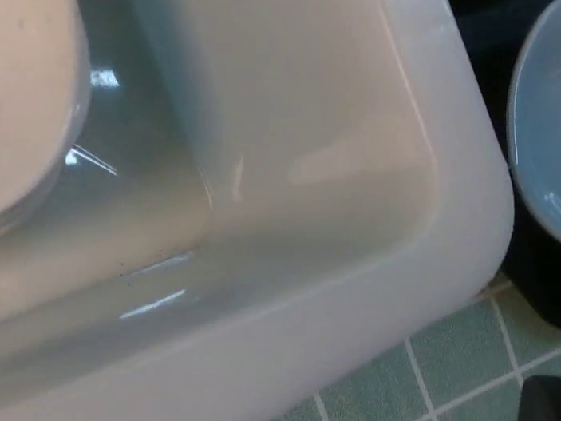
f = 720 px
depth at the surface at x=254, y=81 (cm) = 23.4
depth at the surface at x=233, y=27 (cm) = 23.4
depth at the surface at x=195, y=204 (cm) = 29.2
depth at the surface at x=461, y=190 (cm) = 16.6
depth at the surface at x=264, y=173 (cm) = 25.0
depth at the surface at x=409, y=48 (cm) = 17.0
